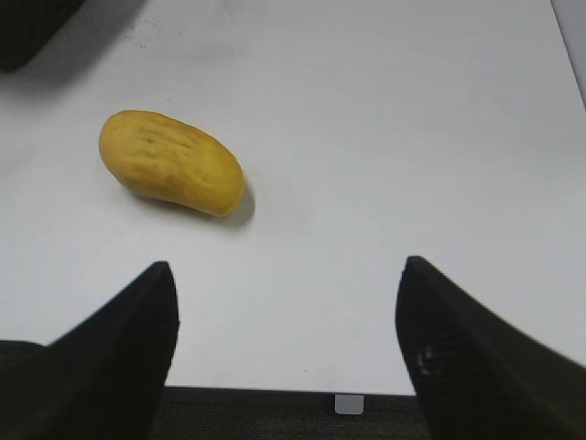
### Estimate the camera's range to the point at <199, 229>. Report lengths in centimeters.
33.9

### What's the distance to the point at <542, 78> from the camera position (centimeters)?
42.9

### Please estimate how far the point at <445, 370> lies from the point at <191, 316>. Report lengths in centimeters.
24.5

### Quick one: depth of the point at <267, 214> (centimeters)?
34.8

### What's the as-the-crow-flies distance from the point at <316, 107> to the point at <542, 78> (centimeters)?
22.0

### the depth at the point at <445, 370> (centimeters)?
9.2

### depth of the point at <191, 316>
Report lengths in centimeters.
31.0

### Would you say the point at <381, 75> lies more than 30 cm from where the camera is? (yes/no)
yes

